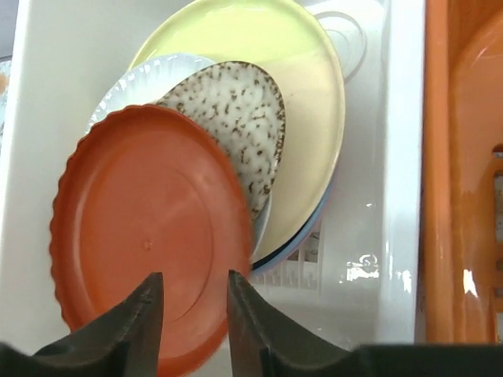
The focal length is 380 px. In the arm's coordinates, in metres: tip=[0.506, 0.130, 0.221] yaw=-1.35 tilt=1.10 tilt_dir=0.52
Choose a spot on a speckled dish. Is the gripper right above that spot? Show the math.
Speckled dish: pixel (232, 99)
Where the gripper would land: (309, 285)
Offset right in the picture ≈ -0.009 m
Offset up in the picture ≈ 0.106 m
Picture right, in the arm's axes = (cos(yaw), sin(yaw)) = (cos(-1.35), sin(-1.35)) = (0.219, -0.976)
Picture up, in the arm's axes = (-sin(yaw), cos(yaw)) = (0.976, 0.219)
Move = offset right × picture right + offset up × picture up = -0.009 × (0.219, -0.976) + 0.106 × (0.976, 0.219) = (0.101, 0.032) m
Target = tip + move = (0.506, 0.130) + (0.101, 0.032) = (0.607, 0.162) m
Length of the move = √(0.101² + 0.032²) = 0.106 m
Lined up (within 0.02 m)? 0.106 ≥ 0.02, so no
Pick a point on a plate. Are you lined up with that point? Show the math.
Plate: pixel (142, 209)
Where the gripper would land: (309, 285)
Offset right in the picture ≈ -0.078 m
Offset up in the picture ≈ 0.048 m
Picture right, in the arm's axes = (cos(yaw), sin(yaw)) = (cos(-1.35), sin(-1.35)) = (0.219, -0.976)
Picture up, in the arm's axes = (-sin(yaw), cos(yaw)) = (0.976, 0.219)
Move = offset right × picture right + offset up × picture up = -0.078 × (0.219, -0.976) + 0.048 × (0.976, 0.219) = (0.030, 0.087) m
Target = tip + move = (0.506, 0.130) + (0.030, 0.087) = (0.536, 0.217) m
Length of the move = √(0.030² + 0.087²) = 0.092 m
Lined up (within 0.02 m)? 0.092 ≥ 0.02, so no
